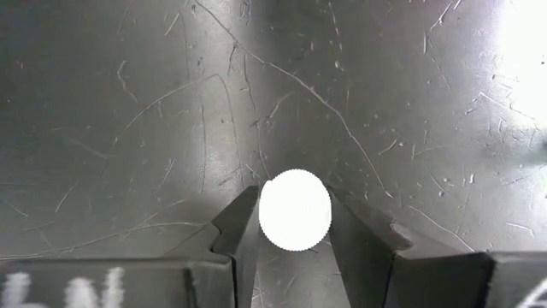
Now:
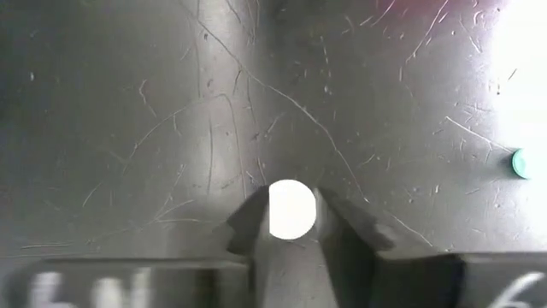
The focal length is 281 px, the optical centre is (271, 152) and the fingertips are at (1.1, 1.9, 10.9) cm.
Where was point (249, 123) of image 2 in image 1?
[247, 108]
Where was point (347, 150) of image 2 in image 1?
[364, 135]
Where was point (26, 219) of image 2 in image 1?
out of view
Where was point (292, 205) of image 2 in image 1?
[301, 196]
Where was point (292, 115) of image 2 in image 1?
[298, 96]
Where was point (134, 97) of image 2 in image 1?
[111, 82]
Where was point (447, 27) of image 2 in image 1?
out of view
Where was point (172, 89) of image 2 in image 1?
[156, 71]
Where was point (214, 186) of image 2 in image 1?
[209, 183]
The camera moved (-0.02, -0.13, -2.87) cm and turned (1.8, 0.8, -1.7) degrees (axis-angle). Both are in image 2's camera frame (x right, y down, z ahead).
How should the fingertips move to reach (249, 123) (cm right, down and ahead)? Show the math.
Same point in image 1: (247, 108)
Lens distortion: small
With the camera's turn undone = (247, 108) rotated by (-1.8, -0.8, 1.7) degrees = (244, 116)
Shift in y = 116 - 123 = -7 px, too small to triangulate
Depth ~ 19.3 cm
Right of the camera = (x - centre x) * depth / focal length = (249 - 271) * 19.3 / 281 = -1.5 cm
Down from the camera = (y - centre y) * depth / focal length = (123 - 152) * 19.3 / 281 = -2.0 cm
Offset = (right, down, depth) - fingertips = (-1.5, -2.0, 19.3) - (1.1, 1.9, 10.9) = (-2.6, -3.9, 8.4) cm
Would the fingertips close on that exact spot? no
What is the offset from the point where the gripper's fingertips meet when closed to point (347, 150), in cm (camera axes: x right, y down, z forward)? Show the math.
Same point in image 1: (364, 135)
Lens distortion: small
With the camera's turn undone = (364, 135) rotated by (-1.8, -0.8, 1.7) degrees = (360, 147)
Shift in x = 360 - 347 = 13 px
Pixels from centre = 360 - 271 = 89 px
Depth = (focal length * move right - pixels from centre * move ahead) / shift = (281 * (-0.02) - 89 * (-2.87)) / 13 = (-5.62 - (-255.43)) / 13 = 249.81 / 13 = 19.2 cm
Right of the camera = (x - centre x) * depth / focal length = (347 - 271) * 19.2 / 281 = 5.2 cm
Down from the camera = (y - centre y) * depth / focal length = (150 - 152) * 19.2 / 281 = -0.1 cm
Offset = (right, down, depth) - fingertips = (5.2, -0.1, 19.2) - (1.1, 1.9, 10.9) = (4.1, -2.0, 8.3) cm
Would the fingertips close on that exact spot? no
